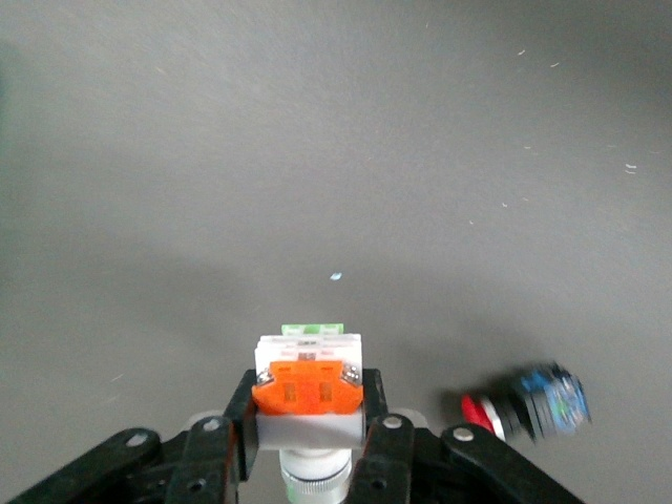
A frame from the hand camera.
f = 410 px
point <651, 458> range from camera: 31.4 cm
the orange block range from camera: 13.3 cm
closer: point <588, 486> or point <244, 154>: point <244, 154>
